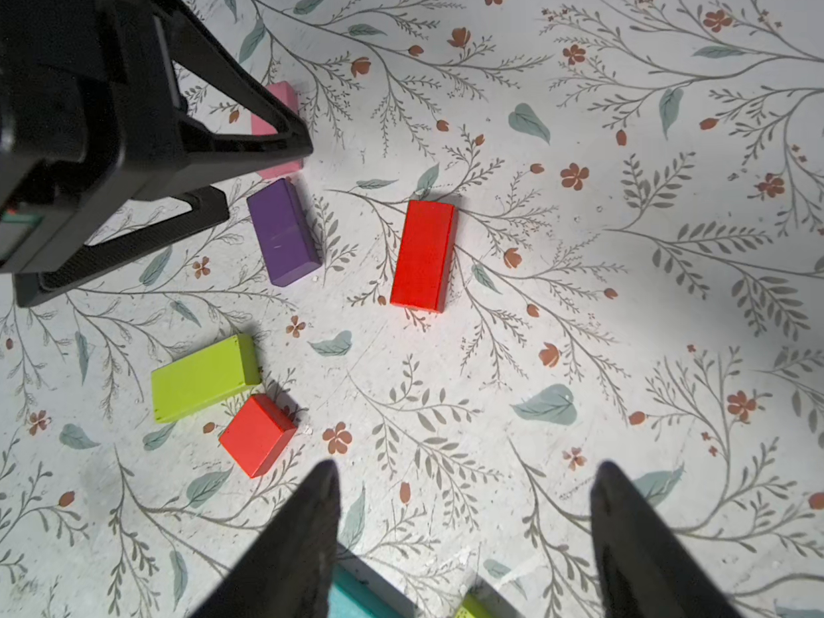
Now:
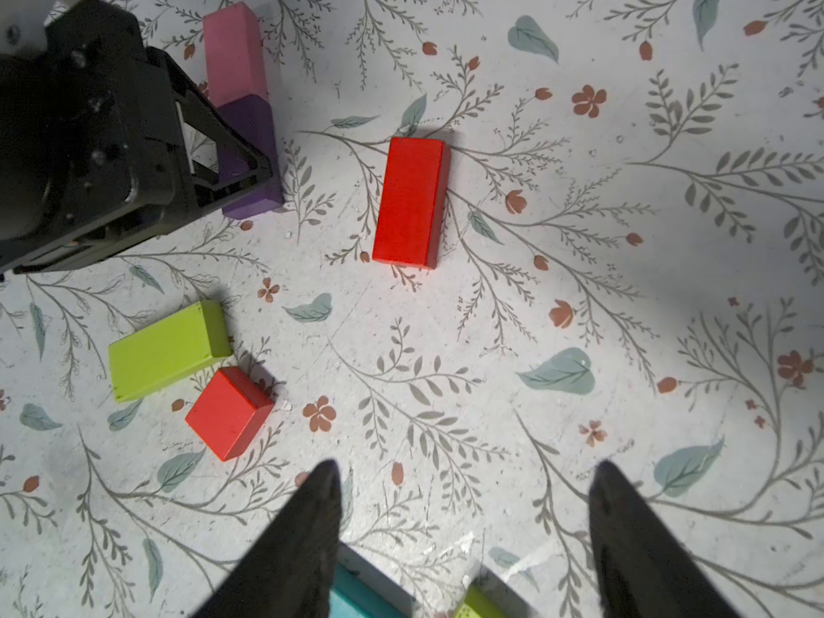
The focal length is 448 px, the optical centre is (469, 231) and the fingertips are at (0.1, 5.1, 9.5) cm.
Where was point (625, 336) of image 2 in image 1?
[603, 375]
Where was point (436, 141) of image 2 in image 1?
[446, 204]
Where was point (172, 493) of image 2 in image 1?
[200, 508]
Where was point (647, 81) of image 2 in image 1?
[622, 162]
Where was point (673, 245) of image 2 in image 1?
[643, 300]
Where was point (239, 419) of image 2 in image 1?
[267, 441]
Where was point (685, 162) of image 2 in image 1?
[652, 230]
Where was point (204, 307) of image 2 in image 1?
[240, 340]
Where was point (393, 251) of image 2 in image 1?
[407, 296]
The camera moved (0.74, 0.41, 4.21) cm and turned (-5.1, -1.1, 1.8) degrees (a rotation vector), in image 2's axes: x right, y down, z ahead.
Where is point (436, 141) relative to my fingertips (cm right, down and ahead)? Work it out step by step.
In image 1: (446, 204)
Lens distortion: small, but non-square pixels can throw off triangulation
Estimated depth ≈ 22.4 cm
Right of the camera ≈ -1.6 cm
Down from the camera ≈ -4.2 cm
From the fingertips = (right, down, depth) - fingertips = (-1.6, -4.2, 22.4) - (0.1, 5.1, 9.5) = (-1.7, -9.3, 12.9) cm
Between the fingers? no
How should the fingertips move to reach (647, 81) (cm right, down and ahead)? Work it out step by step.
In image 1: (622, 162)
Lens distortion: small, but non-square pixels can throw off triangulation
Estimated depth ≈ 22.4 cm
Right of the camera ≈ 9.0 cm
Down from the camera ≈ -7.0 cm
From the fingertips = (right, down, depth) - fingertips = (9.0, -7.0, 22.4) - (0.1, 5.1, 9.5) = (8.9, -12.1, 12.9) cm
Between the fingers? no
